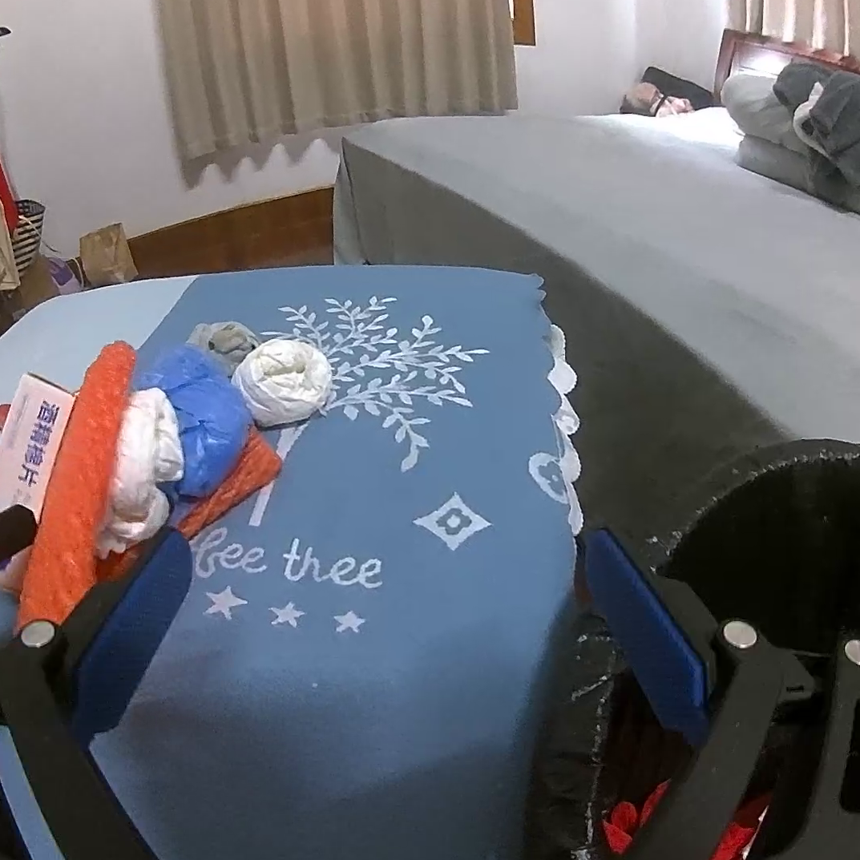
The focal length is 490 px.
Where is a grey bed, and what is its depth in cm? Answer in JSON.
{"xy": [709, 250], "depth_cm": 54.0}
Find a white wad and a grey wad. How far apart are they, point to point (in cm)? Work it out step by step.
White wad: pixel (284, 374), depth ≈ 27.0 cm
Grey wad: pixel (224, 338), depth ≈ 29.5 cm
Difference in the image plane ≈ 5.1 cm
Depth difference = 29.5 - 27.0 = 2.5 cm
Distance = √(difference in the image plane² + depth difference²) = √(5.1² + 2.5²) = 5.7 cm
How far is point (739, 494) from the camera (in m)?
0.188
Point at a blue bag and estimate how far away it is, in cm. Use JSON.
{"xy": [204, 410], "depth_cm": 23.0}
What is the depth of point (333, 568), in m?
0.208
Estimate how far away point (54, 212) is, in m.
1.664
